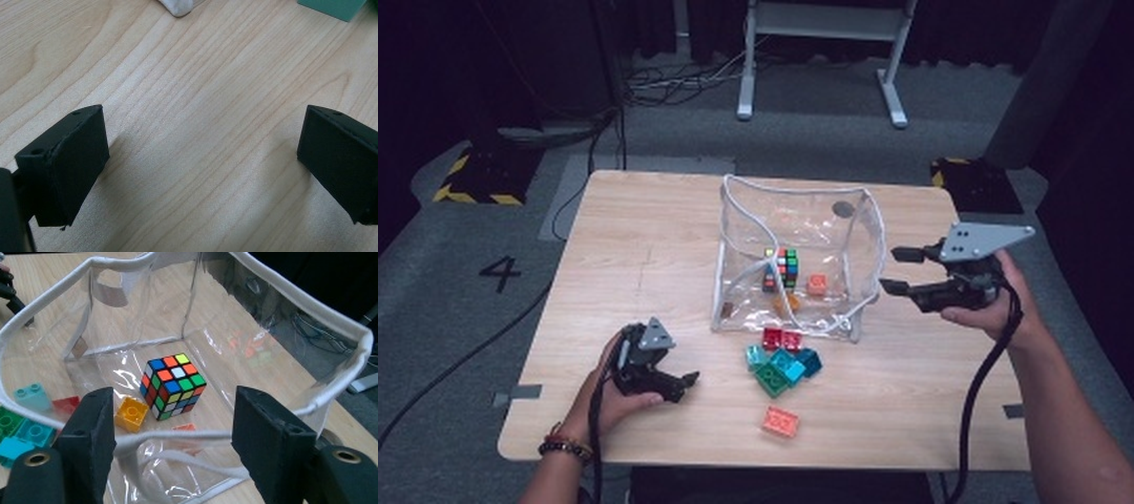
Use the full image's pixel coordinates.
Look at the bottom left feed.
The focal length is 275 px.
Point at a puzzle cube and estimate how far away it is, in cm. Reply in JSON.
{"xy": [174, 386], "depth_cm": 31.8}
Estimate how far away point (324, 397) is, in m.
0.15
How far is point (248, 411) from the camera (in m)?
0.09
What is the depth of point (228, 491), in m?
0.31
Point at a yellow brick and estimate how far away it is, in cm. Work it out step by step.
Pixel: (131, 413)
Opposite edges: (123, 428), (137, 400)
Size in pixels = √((137 - 123)² + (428 - 400)²) = 31 px
Actual size ≈ 3.8 cm
Distance = focal length · actual size / size in pixels = 275 · 3.8 / 31 = 33.7 cm
